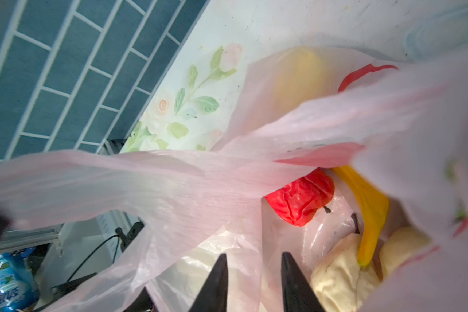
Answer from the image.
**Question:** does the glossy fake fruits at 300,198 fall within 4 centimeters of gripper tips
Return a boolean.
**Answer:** false

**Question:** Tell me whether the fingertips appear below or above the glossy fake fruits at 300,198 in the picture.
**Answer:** below

